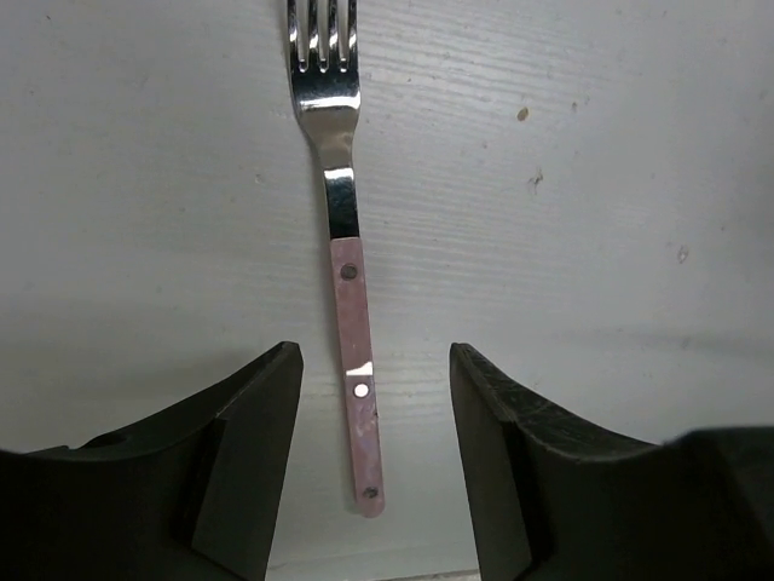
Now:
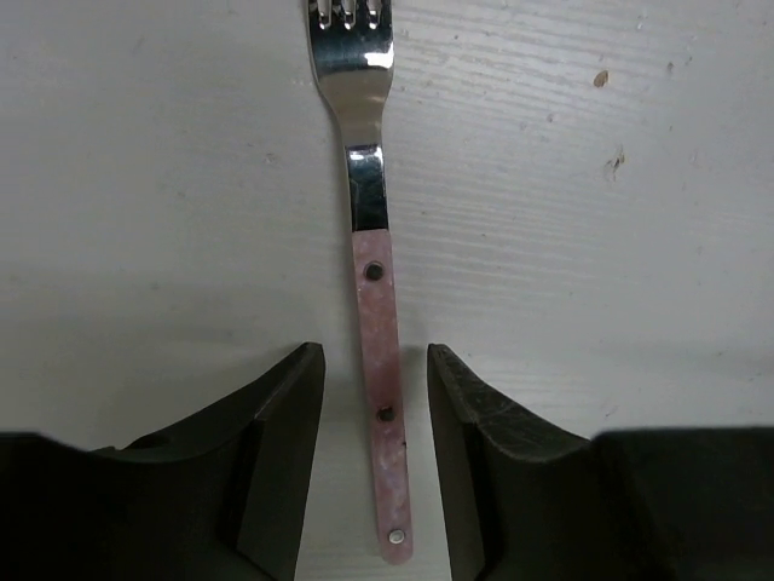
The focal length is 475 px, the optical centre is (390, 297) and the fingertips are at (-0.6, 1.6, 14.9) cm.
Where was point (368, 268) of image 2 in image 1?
[344, 268]
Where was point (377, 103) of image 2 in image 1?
[348, 132]
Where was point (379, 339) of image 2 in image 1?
[354, 327]
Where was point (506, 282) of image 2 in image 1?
[452, 278]
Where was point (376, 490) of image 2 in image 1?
[353, 455]
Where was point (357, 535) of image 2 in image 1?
[333, 494]
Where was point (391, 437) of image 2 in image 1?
[365, 408]
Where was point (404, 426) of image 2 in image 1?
[376, 399]
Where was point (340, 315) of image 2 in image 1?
[318, 308]
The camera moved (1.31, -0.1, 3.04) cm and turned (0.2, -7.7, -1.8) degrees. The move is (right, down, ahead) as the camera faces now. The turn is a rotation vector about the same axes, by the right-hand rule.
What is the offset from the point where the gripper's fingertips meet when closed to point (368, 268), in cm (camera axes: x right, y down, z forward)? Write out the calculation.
Same point in image 1: (344, 268)
Lens distortion: small
Without the rotation = (344, 268) rotated by (-0.2, 7.7, 1.8) degrees = (409, 269)
Shift in x = 409 - 368 = 41 px
Pixels from centre = 409 - 390 = 19 px
Depth = (focal length * move right - pixels from centre * move ahead) / shift = (475 * 1.31 - 19 * 3.04) / 41 = (622.25 - 57.76) / 41 = 564.49 / 41 = 13.8 cm
Right of the camera = (x - centre x) * depth / focal length = (368 - 390) * 13.8 / 475 = -0.6 cm
Down from the camera = (y - centre y) * depth / focal length = (268 - 297) * 13.8 / 475 = -0.8 cm
Offset = (right, down, depth) - fingertips = (-0.6, -0.8, 13.8) - (-0.6, 1.6, 14.9) = (0.0, -2.4, -1.1) cm
Between the fingers? no
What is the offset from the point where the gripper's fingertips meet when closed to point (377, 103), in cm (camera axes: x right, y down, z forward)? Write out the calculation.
Same point in image 1: (348, 132)
Lens distortion: small
Without the rotation = (348, 132) rotated by (-0.2, 7.7, 1.8) degrees = (417, 134)
Shift in x = 417 - 377 = 40 px
Pixels from centre = 417 - 390 = 27 px
Depth = (focal length * move right - pixels from centre * move ahead) / shift = (475 * 1.31 - 27 * 3.04) / 40 = (622.25 - 82.08) / 40 = 540.17 / 40 = 13.5 cm
Right of the camera = (x - centre x) * depth / focal length = (377 - 390) * 13.5 / 475 = -0.4 cm
Down from the camera = (y - centre y) * depth / focal length = (103 - 297) * 13.5 / 475 = -5.5 cm
Offset = (right, down, depth) - fingertips = (-0.4, -5.5, 13.5) - (-0.6, 1.6, 14.9) = (0.2, -7.1, -1.4) cm
Between the fingers? no
